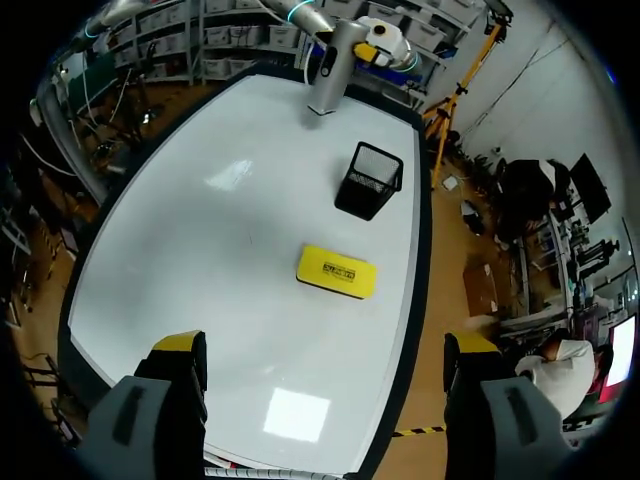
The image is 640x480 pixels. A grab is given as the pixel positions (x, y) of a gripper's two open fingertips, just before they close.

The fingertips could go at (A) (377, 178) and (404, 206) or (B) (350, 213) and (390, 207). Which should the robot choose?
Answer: A

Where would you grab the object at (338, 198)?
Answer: [[340, 177], [395, 197]]

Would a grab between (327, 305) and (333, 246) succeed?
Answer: Yes

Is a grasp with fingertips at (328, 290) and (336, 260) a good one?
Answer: No

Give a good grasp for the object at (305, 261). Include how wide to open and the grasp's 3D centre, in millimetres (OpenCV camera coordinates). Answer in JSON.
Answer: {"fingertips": [[320, 301], [345, 252]], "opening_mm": 85, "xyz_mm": [12, 45, 303]}

